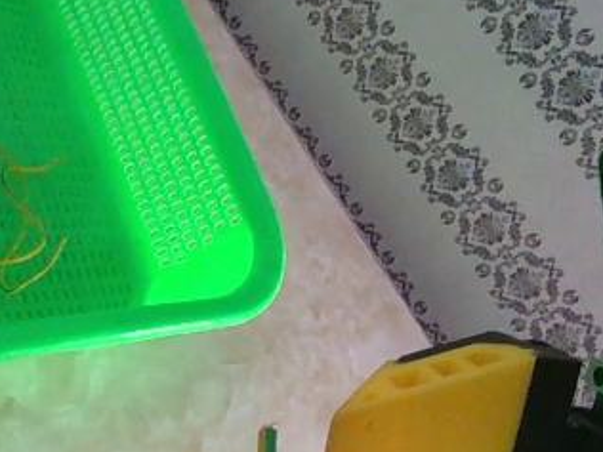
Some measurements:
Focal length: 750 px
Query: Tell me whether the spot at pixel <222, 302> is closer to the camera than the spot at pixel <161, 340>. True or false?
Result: True.
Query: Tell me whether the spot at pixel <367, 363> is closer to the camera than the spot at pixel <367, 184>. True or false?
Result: True.
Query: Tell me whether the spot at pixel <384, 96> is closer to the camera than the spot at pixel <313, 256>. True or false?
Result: False.
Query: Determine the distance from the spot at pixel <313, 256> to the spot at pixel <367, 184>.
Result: 16.5 cm.
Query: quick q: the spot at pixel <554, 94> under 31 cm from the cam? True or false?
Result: False.
